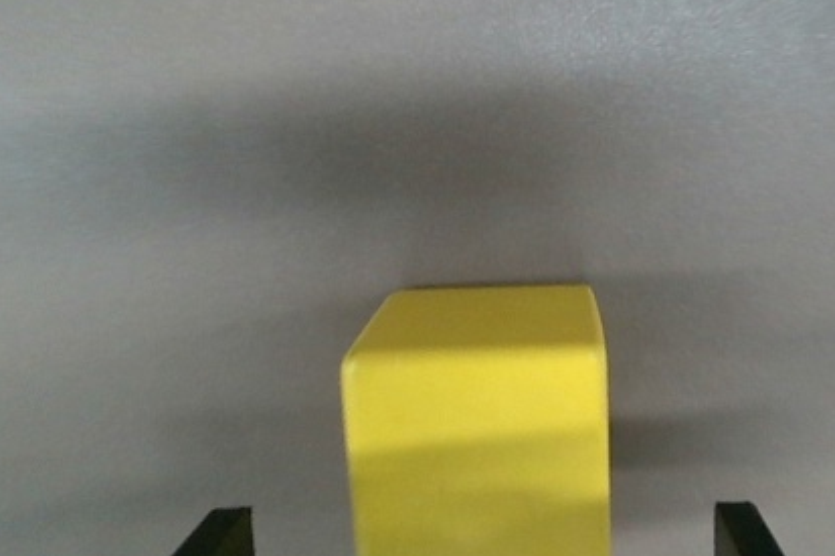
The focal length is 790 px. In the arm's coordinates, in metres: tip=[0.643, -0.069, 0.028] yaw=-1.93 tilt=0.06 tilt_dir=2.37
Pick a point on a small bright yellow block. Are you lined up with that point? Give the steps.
Small bright yellow block: at (476, 387)
Going straight down, the gripper lands at: (485, 518)
Offset right in the picture ≈ 0.000 m
Offset up in the picture ≈ 0.034 m
Picture right, in the arm's axes = (cos(yaw), sin(yaw)) = (cos(-1.93), sin(-1.93)) = (-0.352, -0.936)
Picture up, in the arm's axes = (-sin(yaw), cos(yaw)) = (0.936, -0.352)
Move = offset right × picture right + offset up × picture up = 0.000 × (-0.352, -0.936) + 0.034 × (0.936, -0.352) = (0.032, -0.012) m
New position = tip + move = (0.643, -0.069) + (0.032, -0.012) = (0.675, -0.081) m
Length of the move = √(0.032² + (-0.012)²) = 0.034 m
Lined up (within 0.02 m)? 0.034 ≥ 0.02, so no
